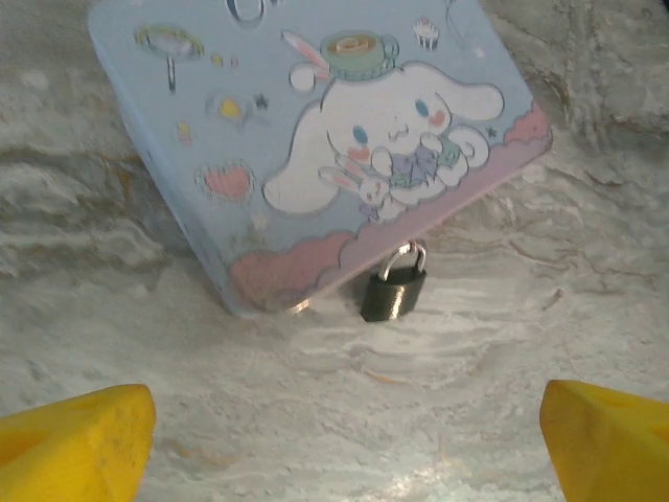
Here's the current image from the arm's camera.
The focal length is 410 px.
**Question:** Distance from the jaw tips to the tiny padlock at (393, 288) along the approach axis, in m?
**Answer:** ~0.111 m.

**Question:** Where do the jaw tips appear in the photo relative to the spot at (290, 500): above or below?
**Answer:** Above.

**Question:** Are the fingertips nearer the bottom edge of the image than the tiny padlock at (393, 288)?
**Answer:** Yes.

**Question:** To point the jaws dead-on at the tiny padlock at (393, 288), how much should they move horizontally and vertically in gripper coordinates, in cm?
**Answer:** Right: 2.5 cm, then down: 3.4 cm.

